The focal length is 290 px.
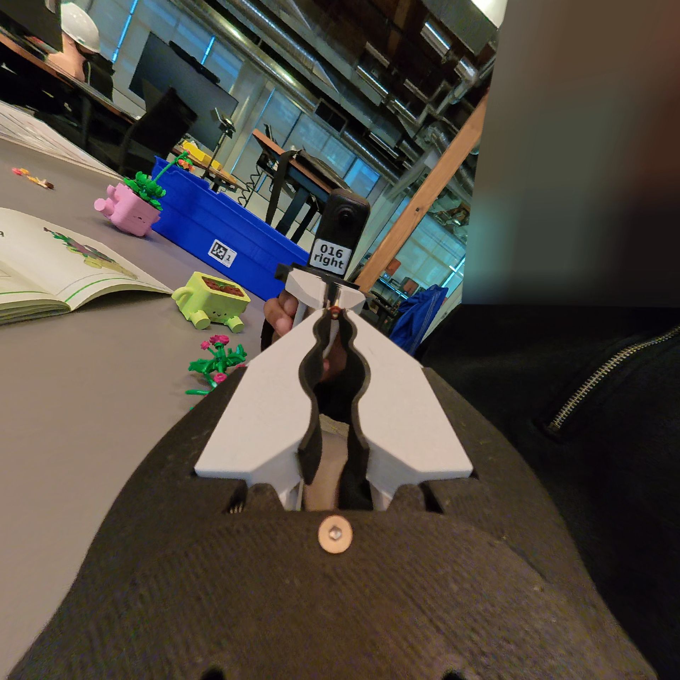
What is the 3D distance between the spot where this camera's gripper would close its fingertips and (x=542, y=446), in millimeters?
185

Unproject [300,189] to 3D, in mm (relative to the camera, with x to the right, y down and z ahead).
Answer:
(-233, -896, 1700)

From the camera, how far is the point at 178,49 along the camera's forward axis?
448.4 cm

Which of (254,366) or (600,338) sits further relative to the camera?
(600,338)

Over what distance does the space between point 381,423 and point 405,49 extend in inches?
189.29

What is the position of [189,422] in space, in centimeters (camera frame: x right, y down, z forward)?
(-4.0, 2.2, 7.6)

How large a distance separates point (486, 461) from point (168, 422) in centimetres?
18.7

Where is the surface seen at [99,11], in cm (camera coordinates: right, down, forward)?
(-416.5, -569.1, 493.7)

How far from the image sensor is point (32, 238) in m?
0.220

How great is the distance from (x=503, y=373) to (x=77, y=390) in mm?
315

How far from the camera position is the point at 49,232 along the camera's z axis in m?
0.237

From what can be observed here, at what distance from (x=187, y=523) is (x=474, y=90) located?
4262 millimetres

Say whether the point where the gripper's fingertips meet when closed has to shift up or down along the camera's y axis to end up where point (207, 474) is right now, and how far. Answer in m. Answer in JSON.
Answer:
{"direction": "down", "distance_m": 0.045}

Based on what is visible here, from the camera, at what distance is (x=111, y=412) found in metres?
0.165

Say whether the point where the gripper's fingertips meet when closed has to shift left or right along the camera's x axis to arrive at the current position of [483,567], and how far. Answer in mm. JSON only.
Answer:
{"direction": "right", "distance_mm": 23}

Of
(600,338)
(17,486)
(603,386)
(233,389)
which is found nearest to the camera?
(233,389)

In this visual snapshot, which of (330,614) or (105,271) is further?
(105,271)

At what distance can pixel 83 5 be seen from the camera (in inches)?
192.45

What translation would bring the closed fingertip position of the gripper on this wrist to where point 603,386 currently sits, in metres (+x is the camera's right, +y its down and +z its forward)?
(0.183, 0.047, 0.045)

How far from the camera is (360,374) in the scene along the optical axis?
0.102 m

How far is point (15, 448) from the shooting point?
12.4cm

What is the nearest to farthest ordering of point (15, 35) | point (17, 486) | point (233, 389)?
point (233, 389)
point (17, 486)
point (15, 35)

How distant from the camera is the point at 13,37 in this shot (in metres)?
1.395

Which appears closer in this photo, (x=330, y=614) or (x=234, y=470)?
(x=330, y=614)

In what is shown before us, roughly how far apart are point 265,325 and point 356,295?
0.121 metres

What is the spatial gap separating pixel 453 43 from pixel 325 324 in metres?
3.439

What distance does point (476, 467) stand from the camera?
0.215ft
